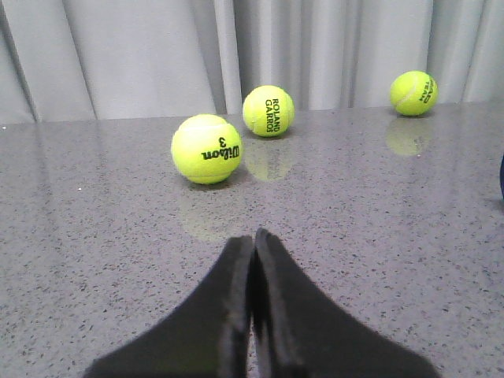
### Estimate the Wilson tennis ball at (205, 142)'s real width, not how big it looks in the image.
roughly 6.6 cm

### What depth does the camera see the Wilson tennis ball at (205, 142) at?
Looks like 34.6 cm.

